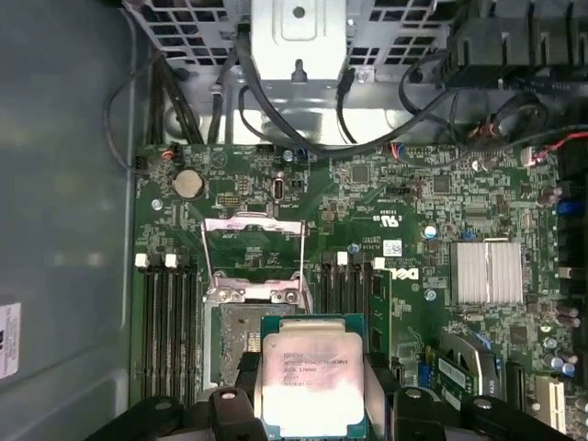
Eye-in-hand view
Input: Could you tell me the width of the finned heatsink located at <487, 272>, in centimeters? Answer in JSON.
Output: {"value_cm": 4.7}
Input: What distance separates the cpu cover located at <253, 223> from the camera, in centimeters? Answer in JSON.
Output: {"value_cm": 21.4}
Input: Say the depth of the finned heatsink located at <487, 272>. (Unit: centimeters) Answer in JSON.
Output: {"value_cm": 24.5}
